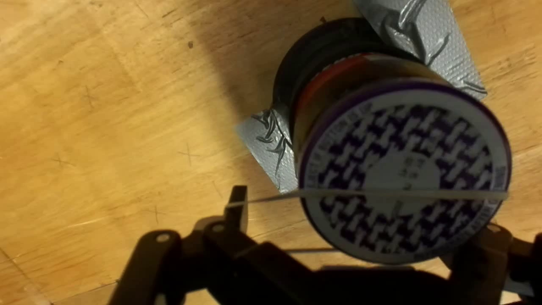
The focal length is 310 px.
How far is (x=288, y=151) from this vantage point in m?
0.246

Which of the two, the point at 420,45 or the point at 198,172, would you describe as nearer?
the point at 420,45

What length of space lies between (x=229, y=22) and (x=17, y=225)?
281 millimetres

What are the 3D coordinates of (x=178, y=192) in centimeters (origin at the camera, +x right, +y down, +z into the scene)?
(-8.1, 3.3, 26.9)

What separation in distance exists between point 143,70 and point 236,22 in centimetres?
7.8

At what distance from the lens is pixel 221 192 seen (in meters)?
0.266

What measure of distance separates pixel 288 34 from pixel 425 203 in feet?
0.500

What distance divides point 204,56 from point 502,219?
27.1 centimetres

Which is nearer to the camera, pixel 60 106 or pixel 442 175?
pixel 442 175

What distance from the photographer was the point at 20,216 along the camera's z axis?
0.293 meters

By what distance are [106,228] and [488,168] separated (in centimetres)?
30.3

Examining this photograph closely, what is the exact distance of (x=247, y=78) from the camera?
8.87 inches

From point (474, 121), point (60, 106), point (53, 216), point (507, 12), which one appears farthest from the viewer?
point (53, 216)

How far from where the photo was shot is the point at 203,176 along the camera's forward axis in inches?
10.28

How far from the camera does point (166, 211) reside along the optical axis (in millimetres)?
278

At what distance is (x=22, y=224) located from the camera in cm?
29.7

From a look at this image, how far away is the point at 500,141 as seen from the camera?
0.093 metres

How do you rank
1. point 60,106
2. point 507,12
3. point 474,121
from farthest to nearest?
point 60,106, point 507,12, point 474,121

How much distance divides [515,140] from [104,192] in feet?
1.093

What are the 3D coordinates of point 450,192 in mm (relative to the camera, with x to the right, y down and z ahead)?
(57, 12, 100)

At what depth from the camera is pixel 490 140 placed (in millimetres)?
93

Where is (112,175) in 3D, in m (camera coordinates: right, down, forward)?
(-0.137, 0.018, 0.267)

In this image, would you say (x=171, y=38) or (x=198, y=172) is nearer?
(x=171, y=38)
